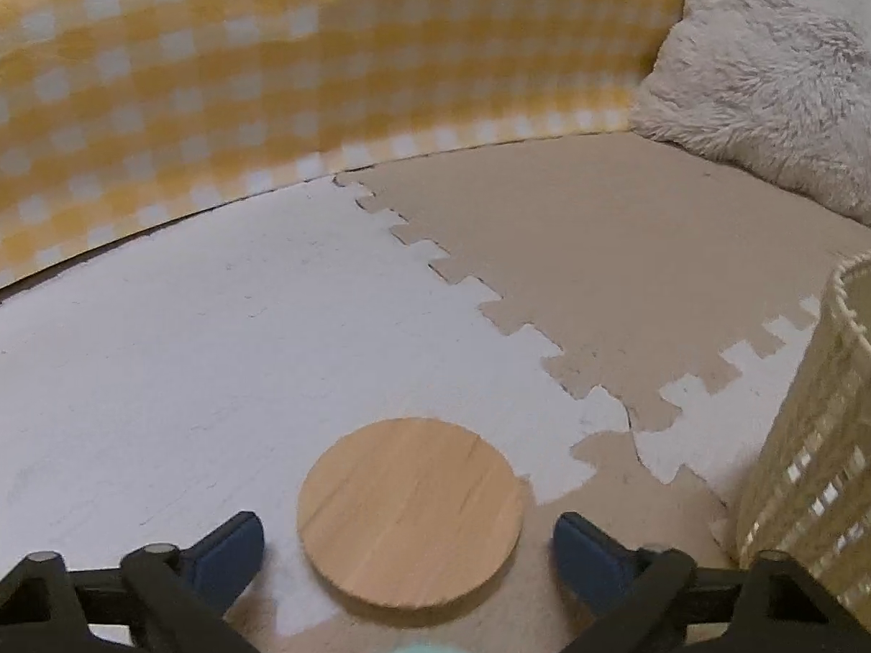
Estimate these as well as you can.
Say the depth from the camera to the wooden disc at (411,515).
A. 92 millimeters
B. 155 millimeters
B. 155 millimeters
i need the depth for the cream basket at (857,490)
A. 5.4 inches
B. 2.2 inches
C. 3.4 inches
C. 3.4 inches
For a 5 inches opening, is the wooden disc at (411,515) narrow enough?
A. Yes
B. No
A. Yes
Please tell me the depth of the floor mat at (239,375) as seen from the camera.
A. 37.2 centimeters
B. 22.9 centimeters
B. 22.9 centimeters
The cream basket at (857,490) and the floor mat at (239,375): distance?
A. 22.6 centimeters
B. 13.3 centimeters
A. 22.6 centimeters
